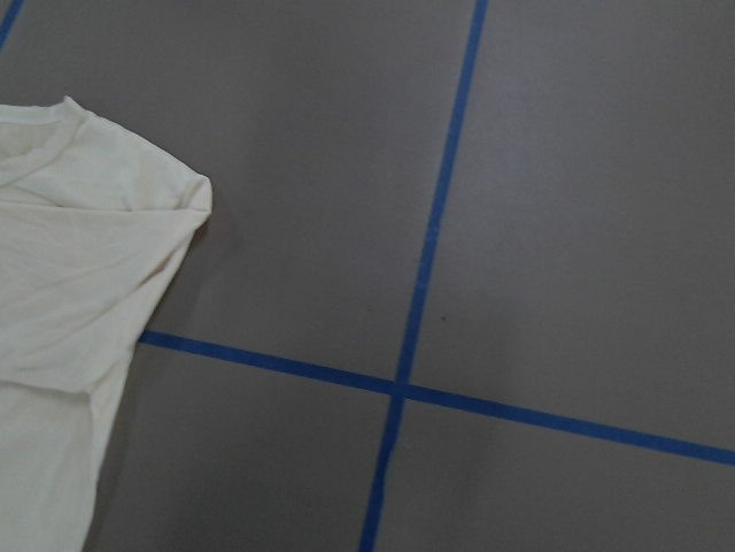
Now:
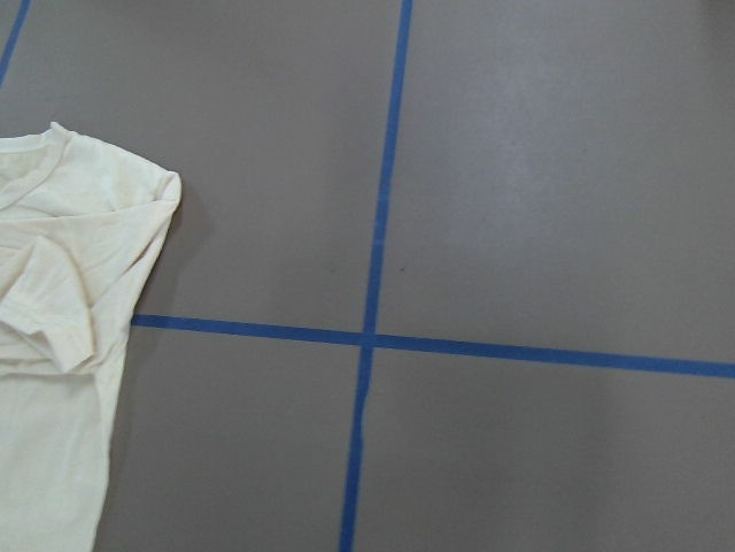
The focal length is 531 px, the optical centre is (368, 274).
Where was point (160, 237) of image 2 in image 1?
[182, 249]
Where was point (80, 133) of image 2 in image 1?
[98, 115]
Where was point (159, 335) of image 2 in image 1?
[168, 356]
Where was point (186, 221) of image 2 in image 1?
[211, 232]
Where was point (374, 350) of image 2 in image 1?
[405, 401]
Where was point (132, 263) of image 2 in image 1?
[149, 276]
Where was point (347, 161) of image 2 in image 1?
[393, 193]
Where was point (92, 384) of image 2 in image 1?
[86, 404]
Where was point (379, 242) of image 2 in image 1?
[421, 285]
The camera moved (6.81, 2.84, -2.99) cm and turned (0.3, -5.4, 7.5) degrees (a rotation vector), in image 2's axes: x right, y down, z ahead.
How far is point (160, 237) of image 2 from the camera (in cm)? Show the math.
In image 1: (182, 249)
Lens distortion: small
Corrected for the turn = (182, 249) rotated by (-0.3, 5.4, -7.5) degrees = (235, 273)
Disparity in x = 235 - 160 = 75 px
Pixels from centre = 235 - 368 = -133 px
Depth = (focal length · move right - pixels from centre · move ahead) / disparity = (531 · 6.81 - (-133) · (-2.99)) / 75 = (3616.11 - 397.67) / 75 = 3218.44 / 75 = 42.9 cm
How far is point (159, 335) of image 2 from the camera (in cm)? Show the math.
In image 1: (168, 356)
Lens distortion: small
Corrected for the turn = (168, 356) rotated by (-0.3, 5.4, -7.5) degrees = (235, 378)
Disparity in x = 235 - 159 = 76 px
Pixels from centre = 235 - 368 = -133 px
Depth = (focal length · move right - pixels from centre · move ahead) / disparity = (531 · 6.81 - (-133) · (-2.99)) / 76 = (3616.11 - 397.67) / 76 = 3218.44 / 76 = 42.3 cm
